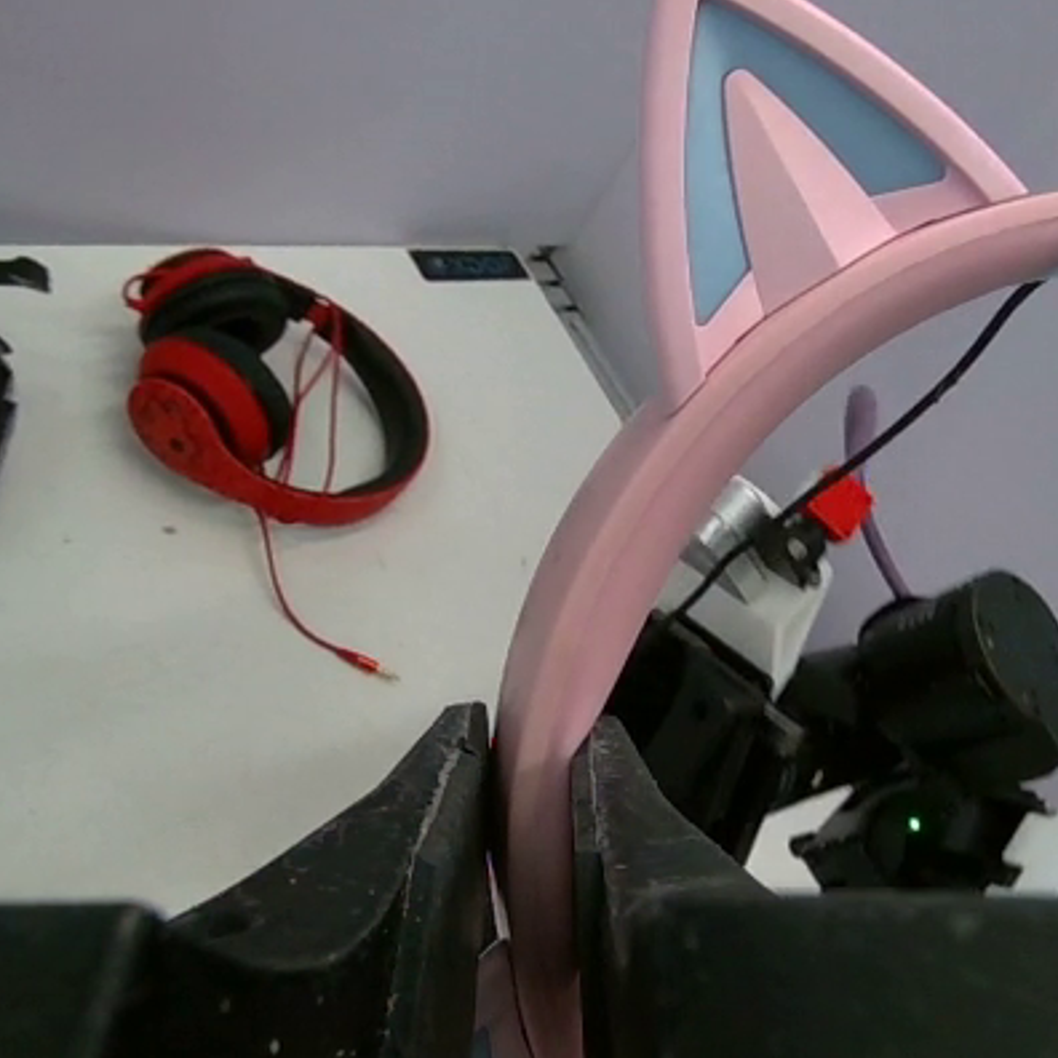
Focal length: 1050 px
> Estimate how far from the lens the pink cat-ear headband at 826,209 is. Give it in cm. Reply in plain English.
The pink cat-ear headband at 826,209 appears at a camera distance of 12.6 cm.
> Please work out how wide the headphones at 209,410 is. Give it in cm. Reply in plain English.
Width-wise, the headphones at 209,410 comes in at 18.1 cm.
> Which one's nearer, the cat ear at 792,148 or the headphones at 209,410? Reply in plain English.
Of the cat ear at 792,148 and the headphones at 209,410, the camera is closer to the cat ear.
